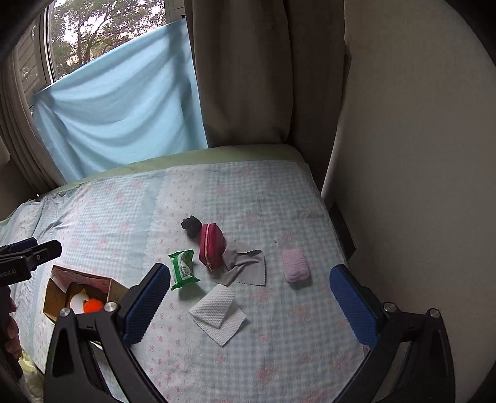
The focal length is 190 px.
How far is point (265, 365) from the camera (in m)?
0.295
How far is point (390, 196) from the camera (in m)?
0.418
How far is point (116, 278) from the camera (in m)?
0.435
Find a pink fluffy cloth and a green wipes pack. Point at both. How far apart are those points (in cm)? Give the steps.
Pink fluffy cloth: at (295, 267), depth ≈ 39.5 cm
Green wipes pack: at (181, 259), depth ≈ 41.9 cm
Offset across the image ≈ 25.9 cm
Depth offset = 41.9 − 39.5 = 2.4 cm
Total distance = √(offset across the image² + depth offset²) = √(25.9² + 2.4²) = 26.0 cm
